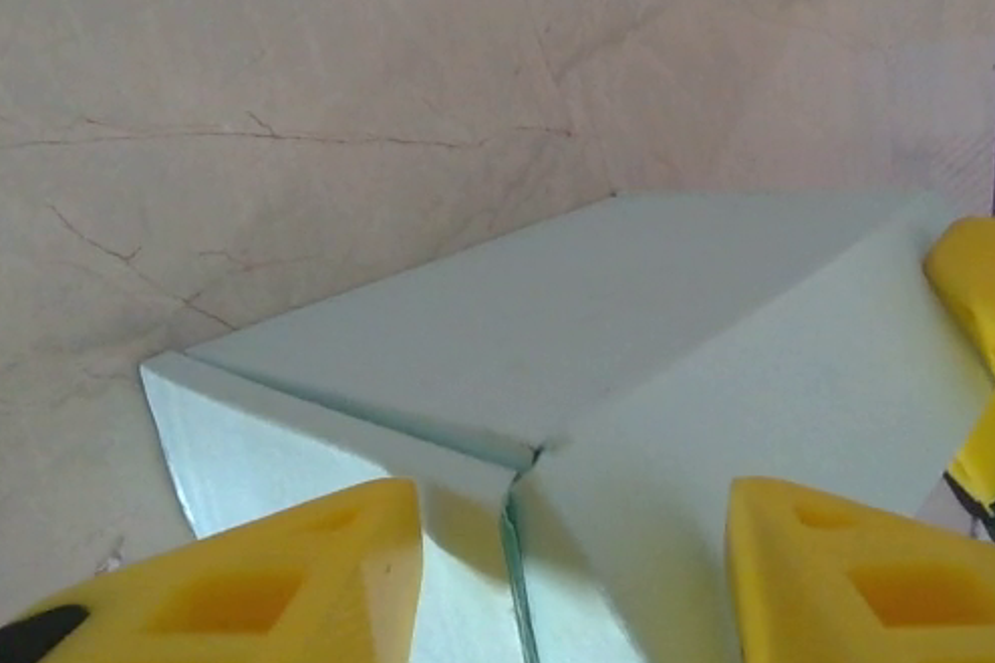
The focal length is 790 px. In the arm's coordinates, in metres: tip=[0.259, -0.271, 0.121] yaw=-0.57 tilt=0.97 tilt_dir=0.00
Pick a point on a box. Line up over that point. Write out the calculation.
Box: at (599, 319)
Where the gripper would land: (573, 519)
Offset right in the picture: about 0.038 m
Offset up in the picture: about 0.018 m
Picture right, in the arm's axes = (cos(yaw), sin(yaw)) = (cos(-0.57), sin(-0.57)) = (0.842, -0.540)
Picture up, in the arm's axes = (-sin(yaw), cos(yaw)) = (0.540, 0.842)
Move = offset right * picture right + offset up * picture up = 0.038 * (0.842, -0.540) + 0.018 * (0.540, 0.842) = (0.042, -0.005) m
Target = tip + move = (0.259, -0.271) + (0.042, -0.005) = (0.301, -0.276) m
Length of the move = sqrt(0.042^2 + (-0.005)^2) = 0.042 m
Lined up before the move (within 0.02 m)? 0.042 >= 0.02, so no
